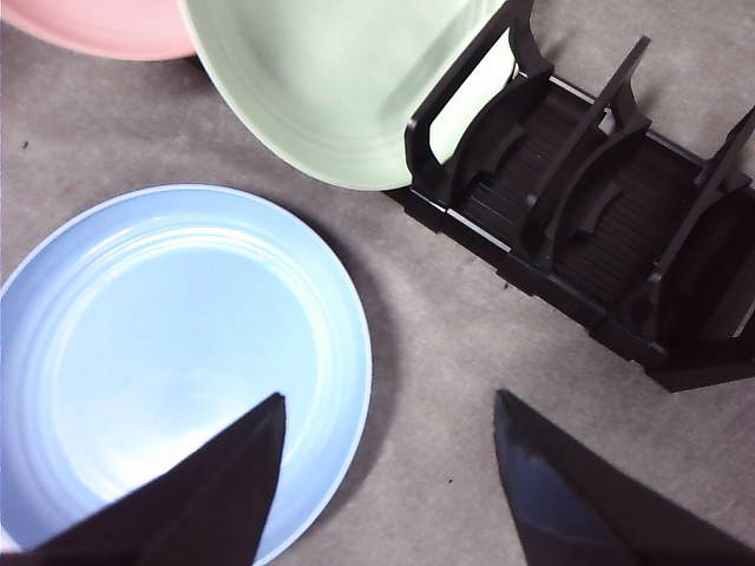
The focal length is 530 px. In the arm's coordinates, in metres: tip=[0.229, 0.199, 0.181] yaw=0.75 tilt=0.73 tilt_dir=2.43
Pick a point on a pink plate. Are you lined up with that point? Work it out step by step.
Pink plate: pixel (137, 30)
Where the gripper would land if lowered vertically: (414, 448)
Gap right in the picture ~ -0.141 m
Gap up in the picture ~ 0.202 m
Picture right, in the arm's axes = (cos(yaw), sin(yaw)) = (cos(0.75), sin(0.75)) = (0.732, 0.682)
Picture up, in the arm's axes = (-sin(yaw), cos(yaw)) = (-0.682, 0.732)
Move = gap right * picture right + gap up * picture up = -0.141 * (0.732, 0.682) + 0.202 * (-0.682, 0.732) = (-0.241, 0.052) m
Goal = tip + move = (0.229, 0.199) + (-0.241, 0.052) = (-0.012, 0.251) m
Distance to move = sqrt((-0.241)**2 + 0.052**2) = 0.247 m
Lined up (within 0.02 m)? 0.247 >= 0.02, so no
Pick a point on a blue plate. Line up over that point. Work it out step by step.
Blue plate: pixel (179, 303)
Where the gripper would land if lowered vertically: (414, 448)
Gap right in the picture ~ -0.126 m
Gap up in the picture ~ 0.073 m
Picture right, in the arm's axes = (cos(yaw), sin(yaw)) = (cos(0.75), sin(0.75)) = (0.732, 0.682)
Picture up, in the arm's axes = (-sin(yaw), cos(yaw)) = (-0.682, 0.732)
Move = gap right * picture right + gap up * picture up = -0.126 * (0.732, 0.682) + 0.073 * (-0.682, 0.732) = (-0.142, -0.032) m
Goal = tip + move = (0.229, 0.199) + (-0.142, -0.032) = (0.087, 0.167) m
Distance to move = sqrt((-0.142)**2 + (-0.032)**2) = 0.146 m
Lined up to begin with (within 0.02 m)? 0.146 >= 0.02, so no
